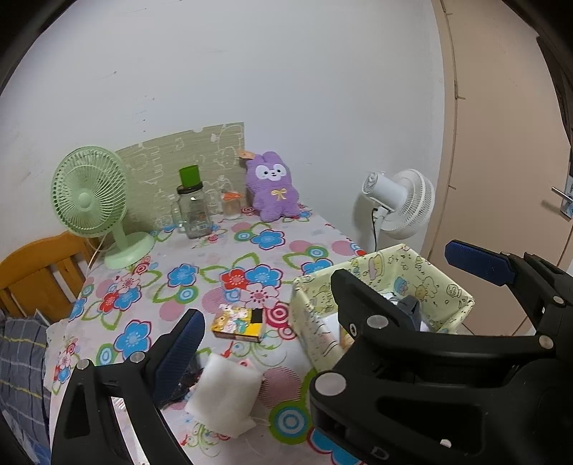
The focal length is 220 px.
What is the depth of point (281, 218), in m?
0.633
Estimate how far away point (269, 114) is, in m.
0.594
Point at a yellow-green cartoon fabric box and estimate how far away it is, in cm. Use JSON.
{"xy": [396, 270], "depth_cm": 32.9}
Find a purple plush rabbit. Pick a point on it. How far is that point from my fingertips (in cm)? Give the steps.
Where the fingertips would meet: at (288, 307), depth ~ 13.1 cm
Purple plush rabbit: at (275, 197), depth ~ 59.5 cm
Ahead = object depth - fingertip depth = 59.5 - 13.1 = 46.4 cm
Right of the fingertips ~ -3.6 cm
Down from the fingertips ~ -17.9 cm
Distance = sqrt(ahead**2 + right**2 + down**2) = sqrt(46.4**2 + (-3.6)**2 + (-17.9)**2) = 49.9 cm
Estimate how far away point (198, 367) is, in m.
0.251
